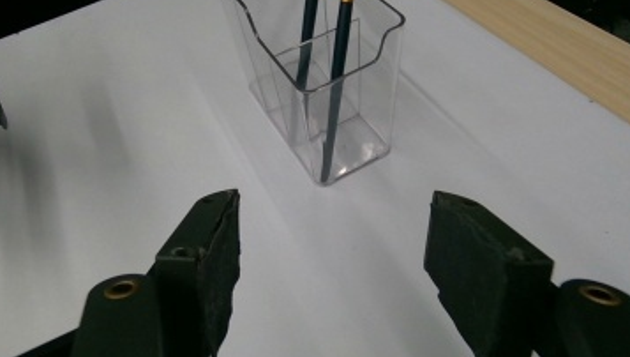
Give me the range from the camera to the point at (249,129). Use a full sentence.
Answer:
The point at (249,129) has a depth from the camera of 11.8 inches.
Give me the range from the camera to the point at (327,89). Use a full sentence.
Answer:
The point at (327,89) has a depth from the camera of 7.7 inches.
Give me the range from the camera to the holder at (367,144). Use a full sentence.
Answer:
The holder at (367,144) has a depth from the camera of 9.9 inches.
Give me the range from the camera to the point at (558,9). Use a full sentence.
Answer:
The point at (558,9) has a depth from the camera of 15.1 inches.
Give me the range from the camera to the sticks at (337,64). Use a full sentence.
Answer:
The sticks at (337,64) has a depth from the camera of 9.0 inches.
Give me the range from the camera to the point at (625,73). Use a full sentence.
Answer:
The point at (625,73) has a depth from the camera of 13.1 inches.
